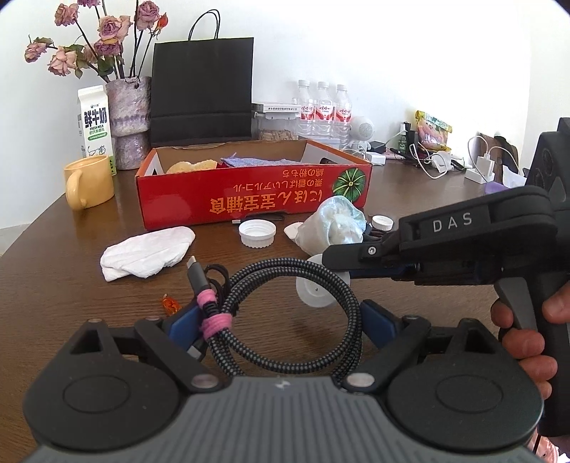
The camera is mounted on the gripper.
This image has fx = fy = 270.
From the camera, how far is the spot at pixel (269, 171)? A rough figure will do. Its depth is about 32 cm.
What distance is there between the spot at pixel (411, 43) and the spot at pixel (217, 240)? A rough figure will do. approx 98 cm
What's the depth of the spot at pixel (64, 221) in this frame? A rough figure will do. I'd say 33 cm.
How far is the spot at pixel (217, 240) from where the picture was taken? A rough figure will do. 30 cm or so.
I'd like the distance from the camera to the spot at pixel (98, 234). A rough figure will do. 30 cm from the camera.
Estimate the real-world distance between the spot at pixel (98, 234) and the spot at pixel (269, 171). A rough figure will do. About 25 cm apart.
